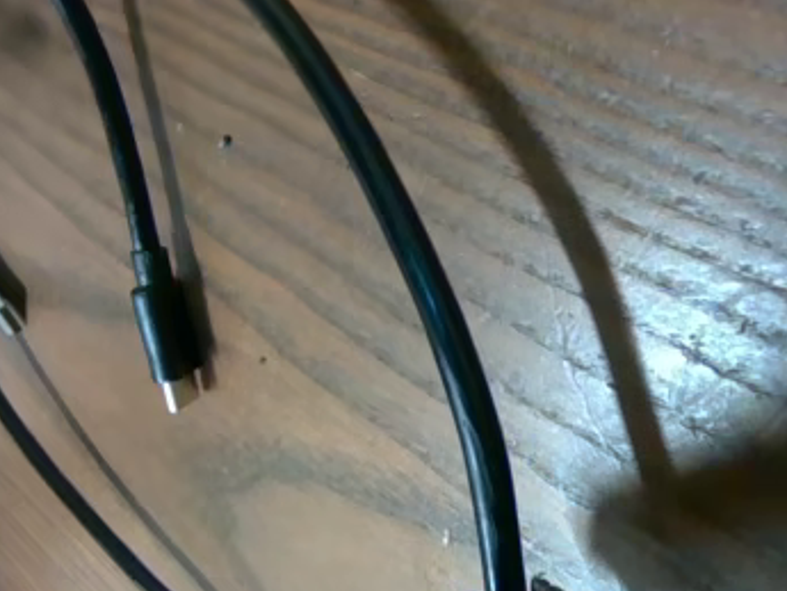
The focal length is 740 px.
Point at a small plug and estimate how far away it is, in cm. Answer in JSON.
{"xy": [163, 313], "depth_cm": 14.2}
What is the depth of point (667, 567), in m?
0.097
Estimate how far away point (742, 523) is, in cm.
8.8
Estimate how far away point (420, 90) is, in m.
0.095
